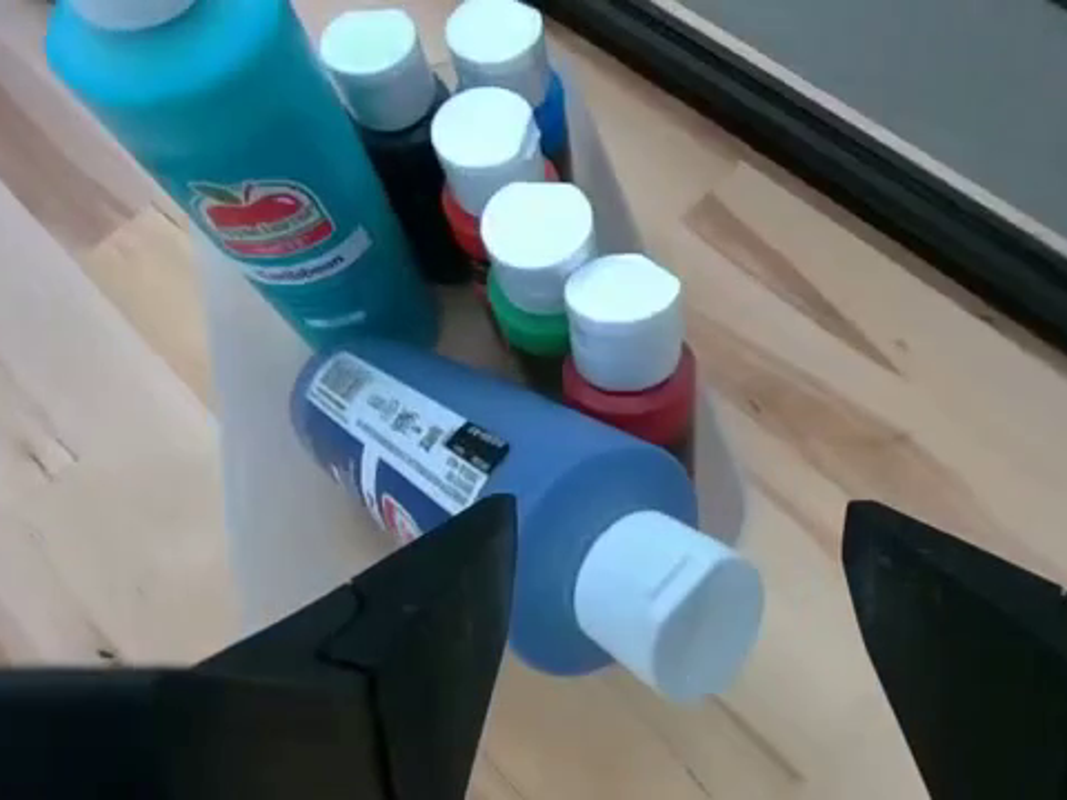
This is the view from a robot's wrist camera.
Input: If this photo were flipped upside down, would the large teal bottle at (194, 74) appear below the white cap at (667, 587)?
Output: yes
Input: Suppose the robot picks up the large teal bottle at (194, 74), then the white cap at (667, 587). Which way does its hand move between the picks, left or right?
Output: right
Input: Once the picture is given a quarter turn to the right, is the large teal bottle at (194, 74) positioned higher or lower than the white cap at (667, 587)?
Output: higher
